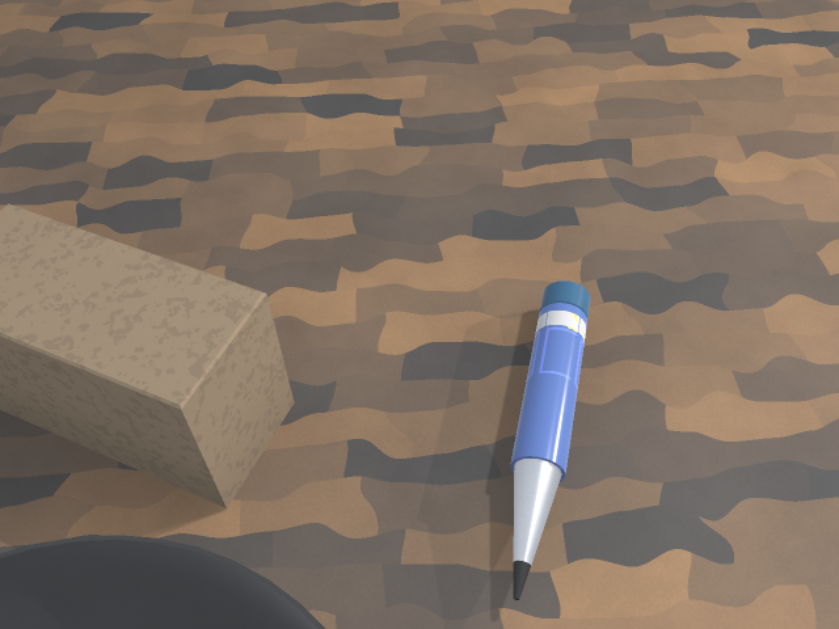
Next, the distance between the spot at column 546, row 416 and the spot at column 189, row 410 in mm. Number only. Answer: 119
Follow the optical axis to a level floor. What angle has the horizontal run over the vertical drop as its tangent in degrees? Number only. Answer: 39
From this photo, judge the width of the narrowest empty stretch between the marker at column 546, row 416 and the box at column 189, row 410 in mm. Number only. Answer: 84
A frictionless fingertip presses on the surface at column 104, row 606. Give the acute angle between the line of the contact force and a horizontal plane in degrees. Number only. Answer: 27
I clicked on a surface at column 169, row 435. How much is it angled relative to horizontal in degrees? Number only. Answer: 90
